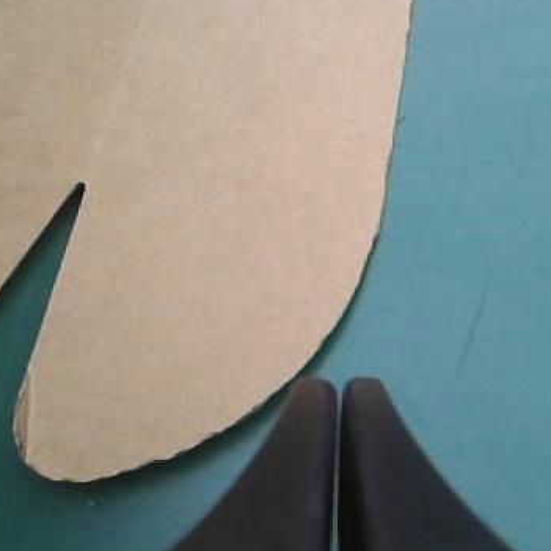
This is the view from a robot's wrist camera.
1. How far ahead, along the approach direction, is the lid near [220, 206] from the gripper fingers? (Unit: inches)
5.4 inches
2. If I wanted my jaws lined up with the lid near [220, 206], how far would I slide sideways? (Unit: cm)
Left 3.7 centimeters
